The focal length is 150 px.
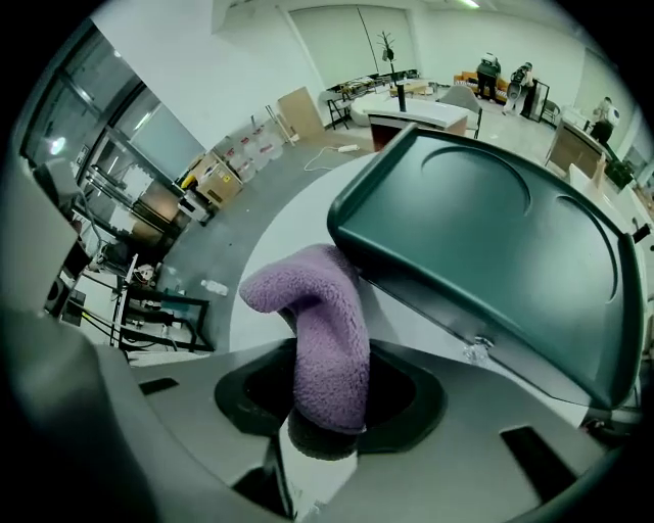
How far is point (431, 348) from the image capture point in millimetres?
102

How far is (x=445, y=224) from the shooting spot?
76 millimetres

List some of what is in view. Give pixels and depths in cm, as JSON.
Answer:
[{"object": "purple fleece cloth", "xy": [321, 328], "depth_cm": 7.8}]

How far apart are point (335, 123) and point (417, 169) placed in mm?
3673

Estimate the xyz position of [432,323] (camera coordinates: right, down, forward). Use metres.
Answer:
(0.084, 0.049, 0.109)

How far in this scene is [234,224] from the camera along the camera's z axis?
1632 mm

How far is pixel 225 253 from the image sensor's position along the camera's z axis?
1454 mm

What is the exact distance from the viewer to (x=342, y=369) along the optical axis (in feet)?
0.218

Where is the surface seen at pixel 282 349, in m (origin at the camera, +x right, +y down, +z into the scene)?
(-0.027, 0.048, 0.078)

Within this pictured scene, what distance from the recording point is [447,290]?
6.5 centimetres

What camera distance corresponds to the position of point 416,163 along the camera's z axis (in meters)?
0.099

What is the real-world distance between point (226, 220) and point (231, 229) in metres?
0.310

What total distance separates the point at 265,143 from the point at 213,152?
31.12 inches

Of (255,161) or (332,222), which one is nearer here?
(332,222)

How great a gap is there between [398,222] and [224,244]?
1.917 meters

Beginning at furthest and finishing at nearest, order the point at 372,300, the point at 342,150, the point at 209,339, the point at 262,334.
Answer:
1. the point at 342,150
2. the point at 209,339
3. the point at 262,334
4. the point at 372,300

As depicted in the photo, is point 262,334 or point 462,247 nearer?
point 462,247

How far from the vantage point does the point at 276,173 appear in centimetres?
181.2
